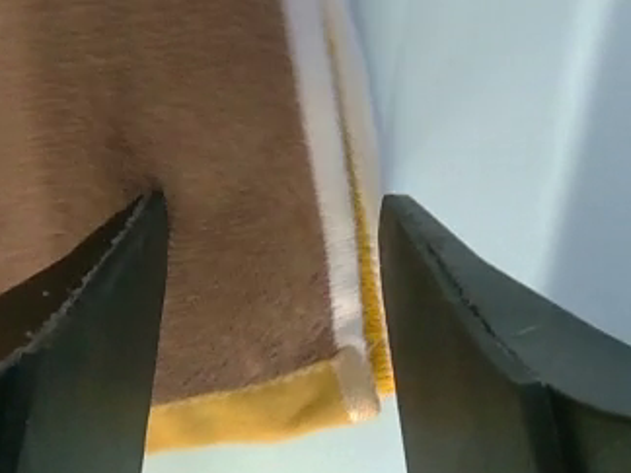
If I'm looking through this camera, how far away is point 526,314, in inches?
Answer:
4 in
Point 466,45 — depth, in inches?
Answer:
6 in
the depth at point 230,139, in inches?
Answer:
6 in
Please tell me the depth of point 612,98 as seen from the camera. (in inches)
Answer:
6 in
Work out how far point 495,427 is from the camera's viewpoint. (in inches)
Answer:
3 in
